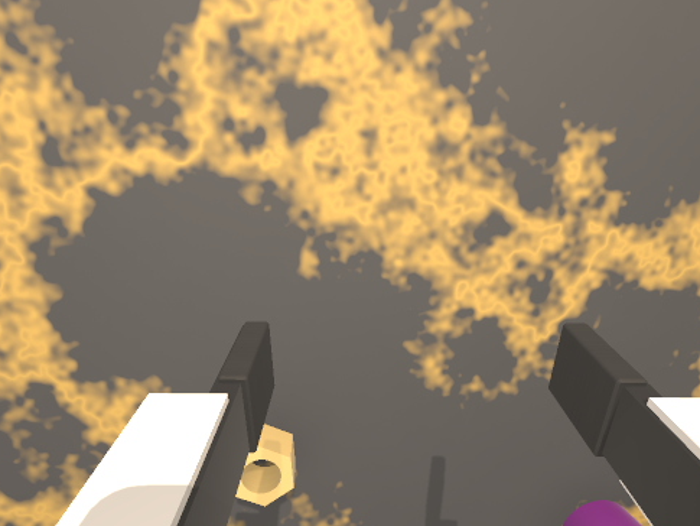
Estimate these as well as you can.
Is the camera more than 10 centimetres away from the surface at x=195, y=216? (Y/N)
Y
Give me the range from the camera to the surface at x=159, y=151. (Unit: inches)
Somewhere near 6.5 inches.
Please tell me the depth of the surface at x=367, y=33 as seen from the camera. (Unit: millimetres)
Roughly 159 millimetres.
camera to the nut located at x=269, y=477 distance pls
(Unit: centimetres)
The depth is 20.9 centimetres.
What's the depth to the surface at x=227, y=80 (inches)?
That's 6.3 inches.
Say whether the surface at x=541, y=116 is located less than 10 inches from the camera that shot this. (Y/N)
Y
